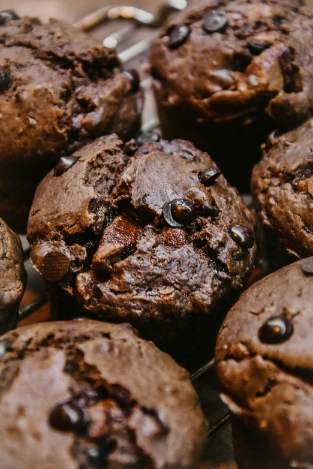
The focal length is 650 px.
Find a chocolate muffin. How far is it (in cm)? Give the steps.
Location: (143, 239)
Edge pixels: (42, 182), (238, 292)
Span in pixels = sqrt((238 - 42)^2 + (292 - 182)^2) = 225 px
Physical span ≈ 7.6 cm
Depth = focal length * physical span / span in pixels = 650 * 7.6 / 225 = 22.0 cm
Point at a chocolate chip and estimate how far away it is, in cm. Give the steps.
Location: (68, 417)
Edge pixels: (50, 416), (88, 418)
Span in pixels = sqrt((88 - 50)^2 + (418 - 416)^2) = 38 px
Physical span ≈ 1.0 cm
Depth = focal length * physical span / span in pixels = 650 * 1.0 / 38 = 17.1 cm
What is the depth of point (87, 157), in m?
0.232
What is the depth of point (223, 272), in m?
0.218
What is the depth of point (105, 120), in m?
0.248
